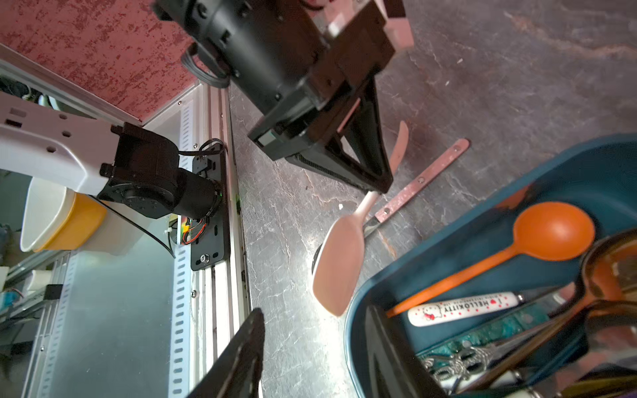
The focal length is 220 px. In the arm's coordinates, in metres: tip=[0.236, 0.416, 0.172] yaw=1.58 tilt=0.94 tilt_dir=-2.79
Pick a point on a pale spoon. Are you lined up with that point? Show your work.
Pale spoon: at (339, 262)
Where the gripper would land, going straight down: (378, 308)
Offset right in the image ≈ -0.005 m
Offset up in the image ≈ 0.029 m
Image right, in the arm's axes = (cos(yaw), sin(yaw)) = (cos(1.58), sin(1.58)) = (-0.009, 1.000)
Image up, in the arm's axes = (-sin(yaw), cos(yaw)) = (-1.000, -0.009)
Move = offset right × image right + offset up × image up = -0.005 × (-0.009, 1.000) + 0.029 × (-1.000, -0.009) = (-0.029, -0.005) m
New position = tip + move = (0.236, 0.416) + (-0.029, -0.005) = (0.207, 0.411) m
Length of the move = √((-0.029)² + (-0.005)²) = 0.029 m
Lined up (within 0.02 m)? 0.029 ≥ 0.02, so no
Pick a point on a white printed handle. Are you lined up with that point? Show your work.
White printed handle: at (461, 309)
Where the gripper would land, going straight down: (378, 308)
Offset right in the image ≈ 0.070 m
Offset up in the image ≈ 0.001 m
Image right, in the arm's axes = (cos(yaw), sin(yaw)) = (cos(1.58), sin(1.58)) = (-0.009, 1.000)
Image up, in the arm's axes = (-sin(yaw), cos(yaw)) = (-1.000, -0.009)
Move = offset right × image right + offset up × image up = 0.070 × (-0.009, 1.000) + 0.001 × (-1.000, -0.009) = (-0.002, 0.070) m
New position = tip + move = (0.236, 0.416) + (-0.002, 0.070) = (0.234, 0.486) m
Length of the move = √((-0.002)² + 0.070²) = 0.070 m
Lined up (within 0.02 m)? 0.070 ≥ 0.02, so no
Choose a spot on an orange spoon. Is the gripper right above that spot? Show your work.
Orange spoon: at (551, 234)
Where the gripper would land, going straight down: (378, 308)
Offset right in the image ≈ 0.139 m
Offset up in the image ≈ 0.052 m
Image right, in the arm's axes = (cos(yaw), sin(yaw)) = (cos(1.58), sin(1.58)) = (-0.009, 1.000)
Image up, in the arm's axes = (-sin(yaw), cos(yaw)) = (-1.000, -0.009)
Move = offset right × image right + offset up × image up = 0.139 × (-0.009, 1.000) + 0.052 × (-1.000, -0.009) = (-0.053, 0.139) m
New position = tip + move = (0.236, 0.416) + (-0.053, 0.139) = (0.183, 0.555) m
Length of the move = √((-0.053)² + 0.139²) = 0.149 m
Lined up (within 0.02 m)? 0.149 ≥ 0.02, so no
